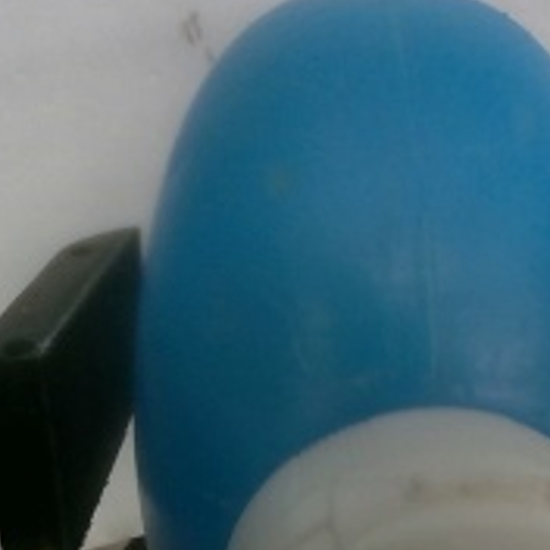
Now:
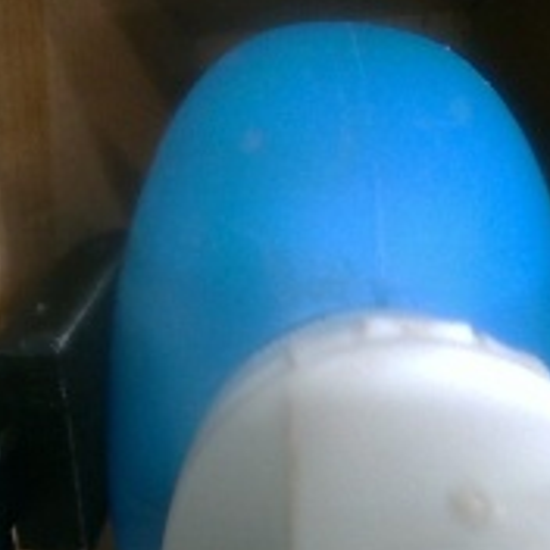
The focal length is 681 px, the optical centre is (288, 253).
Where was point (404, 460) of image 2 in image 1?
out of view
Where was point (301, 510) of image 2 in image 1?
out of view
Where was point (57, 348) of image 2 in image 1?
on the gripper
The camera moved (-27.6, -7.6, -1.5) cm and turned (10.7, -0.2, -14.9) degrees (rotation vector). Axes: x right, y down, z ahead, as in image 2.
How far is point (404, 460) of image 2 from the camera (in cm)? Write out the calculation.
In image 1: out of view, so can't triangulate
Depth by eye ≈ 5.4 cm
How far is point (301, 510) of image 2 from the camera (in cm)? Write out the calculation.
In image 1: out of view, so can't triangulate
Depth by eye ≈ 5.3 cm
